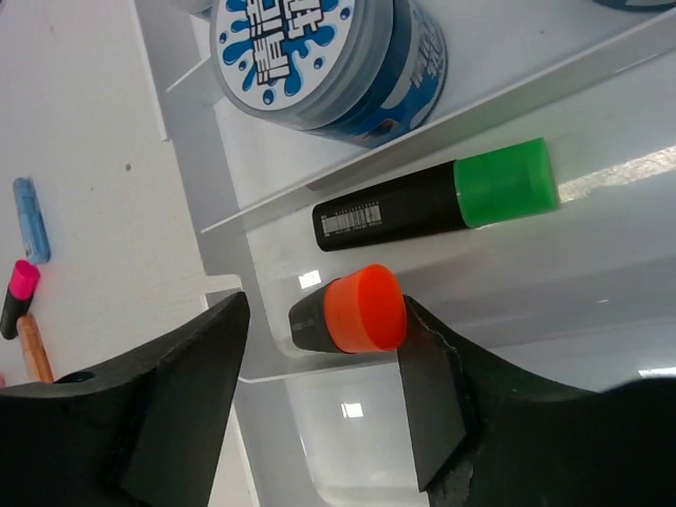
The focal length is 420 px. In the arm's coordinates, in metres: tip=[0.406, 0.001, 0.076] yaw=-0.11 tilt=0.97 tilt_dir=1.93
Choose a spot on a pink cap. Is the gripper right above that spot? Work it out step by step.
Pink cap: pixel (24, 279)
Where the gripper would land: (320, 305)
Error right in the picture ≈ -0.386 m
Error up in the picture ≈ -0.018 m, after correcting for the viewing angle (in raw pixels, the point is above the landing spot)
Picture right, in the arm's axes = (cos(yaw), sin(yaw)) = (cos(-0.11), sin(-0.11)) = (0.994, -0.110)
Picture up, in the arm's axes = (-sin(yaw), cos(yaw)) = (0.110, 0.994)
Move = error right * picture right + error up * picture up = -0.386 * (0.994, -0.110) + (-0.018) * (0.110, 0.994) = (-0.386, 0.025) m
New position = tip + move = (0.406, 0.001) + (-0.386, 0.025) = (0.020, 0.026) m
Distance to move = sqrt((-0.386)^2 + 0.025^2) = 0.387 m
Lined up (within 0.02 m)? 0.387 >= 0.02, so no
